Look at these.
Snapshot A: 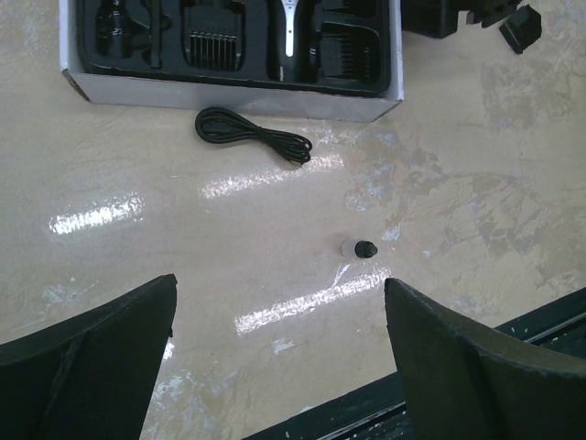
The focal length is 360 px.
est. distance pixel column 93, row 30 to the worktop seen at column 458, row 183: 377 mm
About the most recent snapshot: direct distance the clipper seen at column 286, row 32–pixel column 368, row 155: 143 mm
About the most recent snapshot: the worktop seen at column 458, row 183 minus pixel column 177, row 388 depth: 86 mm
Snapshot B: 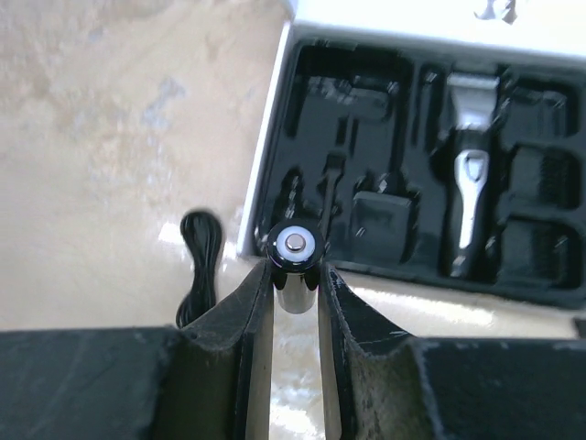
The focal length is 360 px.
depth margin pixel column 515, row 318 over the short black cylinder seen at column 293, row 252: 194 mm
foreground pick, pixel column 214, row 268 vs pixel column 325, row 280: pixel column 325, row 280
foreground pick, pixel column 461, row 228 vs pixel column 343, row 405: pixel column 343, row 405
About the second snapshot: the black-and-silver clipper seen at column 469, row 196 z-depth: 280 mm
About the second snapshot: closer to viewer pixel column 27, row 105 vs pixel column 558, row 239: pixel column 558, row 239
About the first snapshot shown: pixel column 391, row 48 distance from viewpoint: 325 mm
